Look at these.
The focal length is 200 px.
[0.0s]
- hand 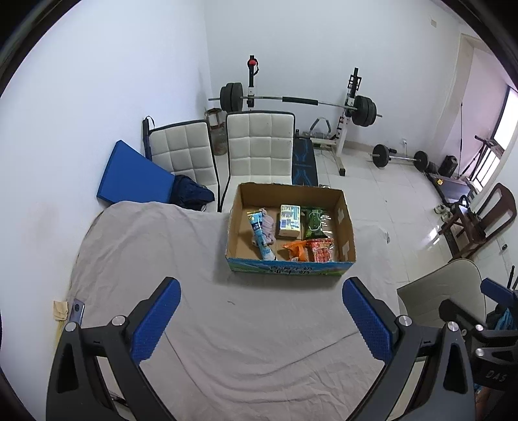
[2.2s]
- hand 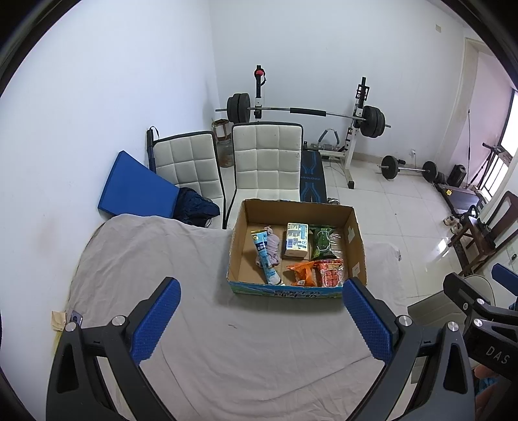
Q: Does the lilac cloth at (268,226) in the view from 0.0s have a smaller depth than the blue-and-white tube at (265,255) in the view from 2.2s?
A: No
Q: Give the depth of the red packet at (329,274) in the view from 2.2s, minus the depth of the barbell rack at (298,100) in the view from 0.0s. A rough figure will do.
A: -1032 millimetres
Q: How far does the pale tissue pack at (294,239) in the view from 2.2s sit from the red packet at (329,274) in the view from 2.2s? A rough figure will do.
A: 136 millimetres
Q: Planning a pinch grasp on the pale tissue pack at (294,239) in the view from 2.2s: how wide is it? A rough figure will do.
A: 63 millimetres
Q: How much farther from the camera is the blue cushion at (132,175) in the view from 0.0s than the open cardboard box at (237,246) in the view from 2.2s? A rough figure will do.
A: 255 millimetres
